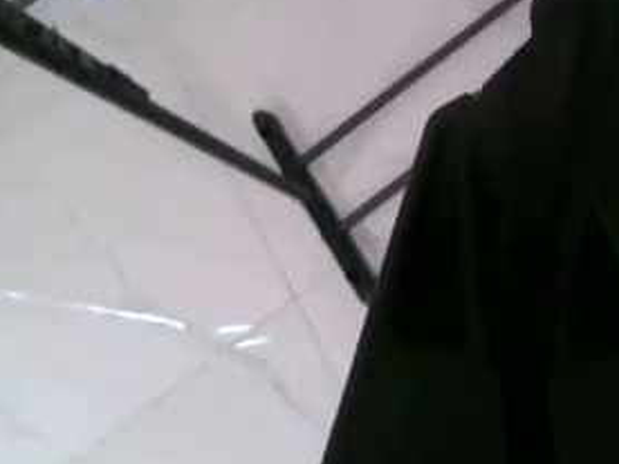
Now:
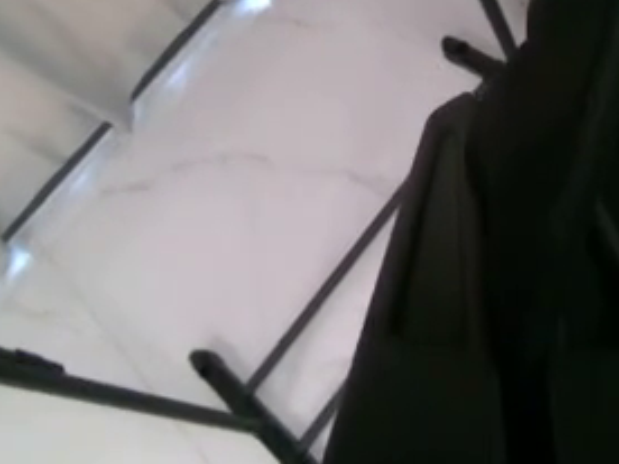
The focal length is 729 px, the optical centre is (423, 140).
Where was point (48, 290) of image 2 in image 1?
[124, 16]
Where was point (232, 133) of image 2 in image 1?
out of view
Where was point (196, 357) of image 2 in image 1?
[259, 117]
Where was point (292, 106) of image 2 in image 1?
out of view
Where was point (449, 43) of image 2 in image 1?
out of view
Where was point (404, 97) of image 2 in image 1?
out of view
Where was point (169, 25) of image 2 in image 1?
out of view
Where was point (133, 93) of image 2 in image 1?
out of view
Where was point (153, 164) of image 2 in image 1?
out of view
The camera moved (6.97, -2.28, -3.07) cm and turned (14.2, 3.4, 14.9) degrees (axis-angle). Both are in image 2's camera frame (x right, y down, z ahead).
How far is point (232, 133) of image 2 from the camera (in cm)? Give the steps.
Match in image 1: out of view, so can't triangulate
Estimated depth ≈ 147.6 cm
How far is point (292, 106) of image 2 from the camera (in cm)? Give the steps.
Match in image 1: out of view, so can't triangulate
Estimated depth ≈ 145.7 cm
